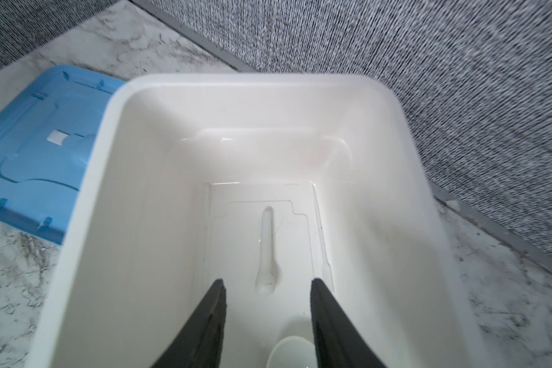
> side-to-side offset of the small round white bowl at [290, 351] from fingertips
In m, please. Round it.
Right by 0.03 m.
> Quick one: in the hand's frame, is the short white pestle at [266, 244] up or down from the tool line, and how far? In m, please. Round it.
Down by 0.13 m.
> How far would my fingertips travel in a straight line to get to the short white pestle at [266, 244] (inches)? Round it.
8 in.
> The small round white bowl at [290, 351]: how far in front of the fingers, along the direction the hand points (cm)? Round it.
7 cm.
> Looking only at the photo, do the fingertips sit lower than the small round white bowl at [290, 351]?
No.
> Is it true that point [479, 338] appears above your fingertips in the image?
No.
